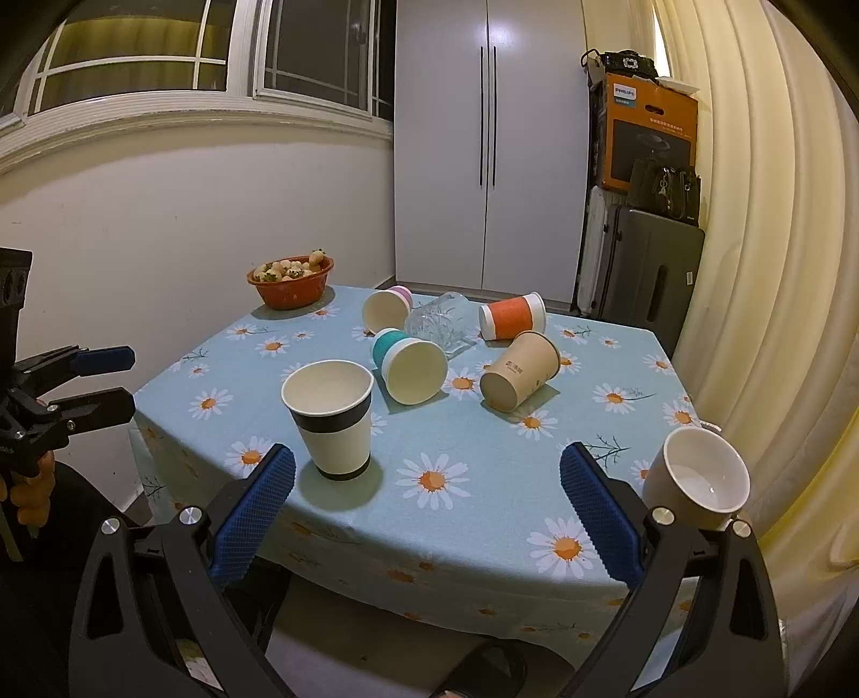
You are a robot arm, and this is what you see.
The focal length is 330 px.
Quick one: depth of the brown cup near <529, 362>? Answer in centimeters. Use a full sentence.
The depth at the brown cup near <529, 362> is 35.4 cm.
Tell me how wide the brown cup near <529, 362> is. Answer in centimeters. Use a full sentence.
A grasp on the brown cup near <529, 362> requires a jaw opening of about 5.6 cm.
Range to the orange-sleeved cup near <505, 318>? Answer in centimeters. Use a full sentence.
Measured from the camera, the orange-sleeved cup near <505, 318> is 47.7 cm away.
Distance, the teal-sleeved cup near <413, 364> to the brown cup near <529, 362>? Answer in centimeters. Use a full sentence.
A string stretched from the teal-sleeved cup near <413, 364> to the brown cup near <529, 362> would measure 12.9 cm.
